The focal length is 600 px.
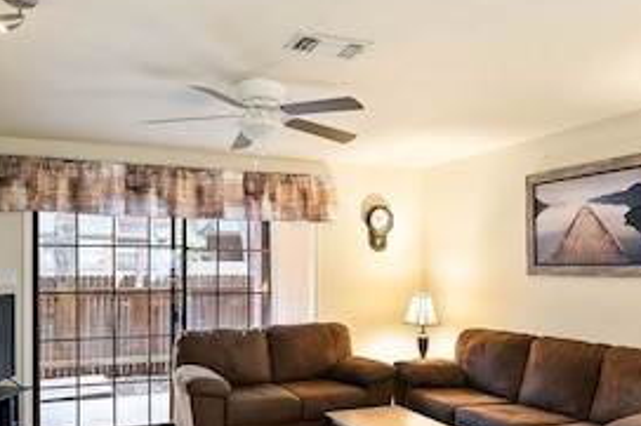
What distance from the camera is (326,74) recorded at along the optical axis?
3.33 meters

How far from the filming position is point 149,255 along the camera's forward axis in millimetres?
5127

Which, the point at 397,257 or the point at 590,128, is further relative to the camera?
the point at 397,257

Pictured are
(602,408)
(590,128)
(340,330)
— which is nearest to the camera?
(602,408)

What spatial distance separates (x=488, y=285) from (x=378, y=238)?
47.0 inches

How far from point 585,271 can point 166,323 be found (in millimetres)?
3402

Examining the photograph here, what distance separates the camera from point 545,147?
4.83 meters

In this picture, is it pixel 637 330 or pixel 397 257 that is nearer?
pixel 637 330

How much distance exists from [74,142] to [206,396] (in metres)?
2.32

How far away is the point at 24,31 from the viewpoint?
268 centimetres

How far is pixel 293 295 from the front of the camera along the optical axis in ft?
18.6

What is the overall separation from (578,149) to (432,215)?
5.84 ft

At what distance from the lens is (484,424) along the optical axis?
3.81m

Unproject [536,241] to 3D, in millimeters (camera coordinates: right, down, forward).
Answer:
(1659, 255, 4784)

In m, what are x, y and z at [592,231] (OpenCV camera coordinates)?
(1.89, 0.17, 4.35)

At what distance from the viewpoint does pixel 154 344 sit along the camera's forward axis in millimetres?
5108

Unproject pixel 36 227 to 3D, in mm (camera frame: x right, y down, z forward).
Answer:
(-2309, 134, 4704)

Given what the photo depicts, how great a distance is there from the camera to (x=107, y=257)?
196 inches

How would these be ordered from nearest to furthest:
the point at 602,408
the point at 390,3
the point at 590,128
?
the point at 390,3, the point at 602,408, the point at 590,128

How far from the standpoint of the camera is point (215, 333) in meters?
4.85

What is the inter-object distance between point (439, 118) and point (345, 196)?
173cm

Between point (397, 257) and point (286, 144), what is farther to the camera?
point (397, 257)

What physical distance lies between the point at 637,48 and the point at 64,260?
420 centimetres
